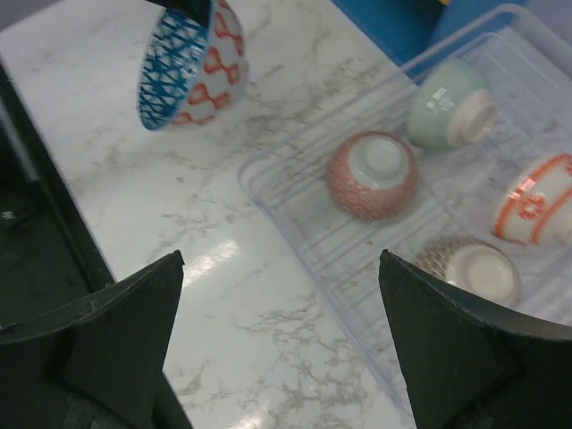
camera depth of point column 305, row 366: 0.411 m
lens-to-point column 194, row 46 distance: 0.299 m
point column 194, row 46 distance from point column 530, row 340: 0.315 m
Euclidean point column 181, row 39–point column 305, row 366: 0.366 m
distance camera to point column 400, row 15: 0.547 m
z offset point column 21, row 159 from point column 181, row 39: 0.207 m
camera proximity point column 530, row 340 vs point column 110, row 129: Point column 530, row 340
